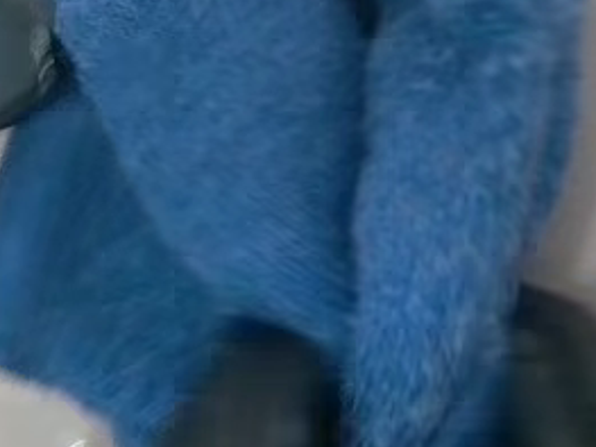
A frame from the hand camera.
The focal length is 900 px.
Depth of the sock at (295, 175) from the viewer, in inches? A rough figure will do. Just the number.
3
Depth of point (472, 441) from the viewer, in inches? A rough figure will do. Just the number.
3
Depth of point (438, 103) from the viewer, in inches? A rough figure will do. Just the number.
3
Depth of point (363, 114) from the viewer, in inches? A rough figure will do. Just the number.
3
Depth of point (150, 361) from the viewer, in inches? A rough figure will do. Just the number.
4
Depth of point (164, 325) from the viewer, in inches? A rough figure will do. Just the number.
4
